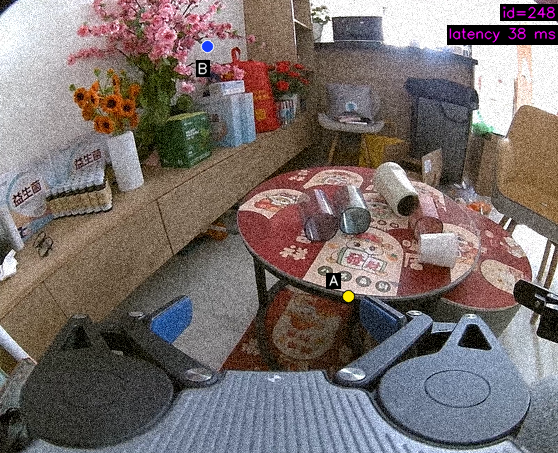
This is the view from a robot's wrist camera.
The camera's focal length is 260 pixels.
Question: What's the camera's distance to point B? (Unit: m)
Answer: 1.169

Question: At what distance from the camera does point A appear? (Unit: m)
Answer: 0.367

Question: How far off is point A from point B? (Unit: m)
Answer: 1.509

